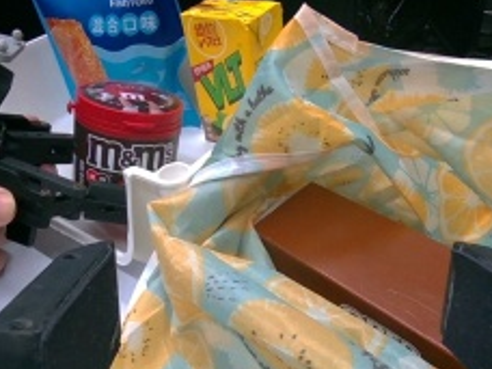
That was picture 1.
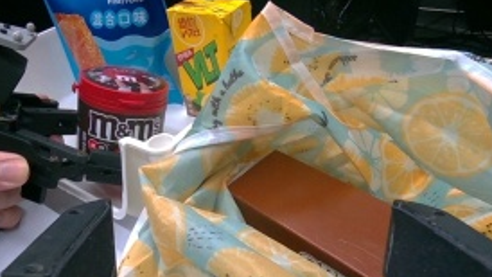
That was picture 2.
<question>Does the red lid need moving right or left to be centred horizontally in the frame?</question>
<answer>right</answer>
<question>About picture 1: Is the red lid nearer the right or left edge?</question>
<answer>left</answer>
